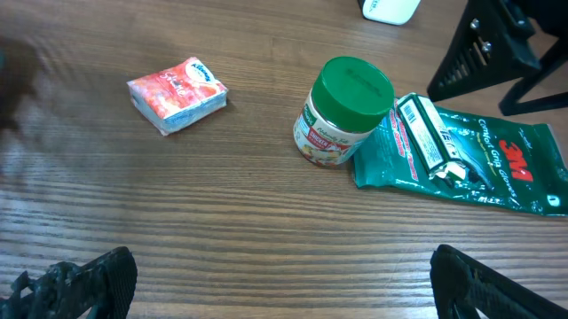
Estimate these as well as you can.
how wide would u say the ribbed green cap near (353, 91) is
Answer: 6.0 centimeters
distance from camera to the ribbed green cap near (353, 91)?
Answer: 23.0 centimeters
